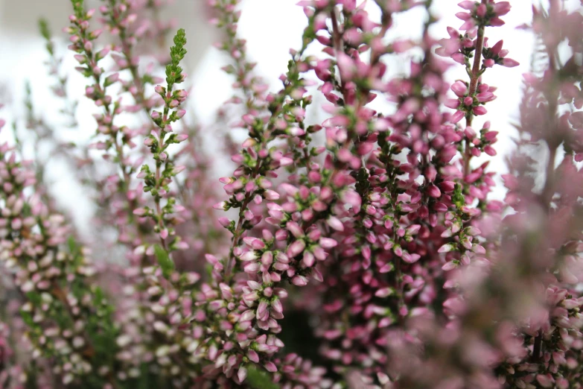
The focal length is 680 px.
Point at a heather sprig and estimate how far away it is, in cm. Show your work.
Location: (161, 149)
Endpoints: (163, 247), (181, 28)
Apparent size = √((181 - 163)² + (247 - 28)²) = 220 px
True size ≈ 6.5 cm
Depth = focal length × true size / apparent size = 680 × 6.5 / 220 = 20.1 cm
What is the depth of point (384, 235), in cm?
20.1
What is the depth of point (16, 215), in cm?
23.0
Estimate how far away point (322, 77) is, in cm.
17.8
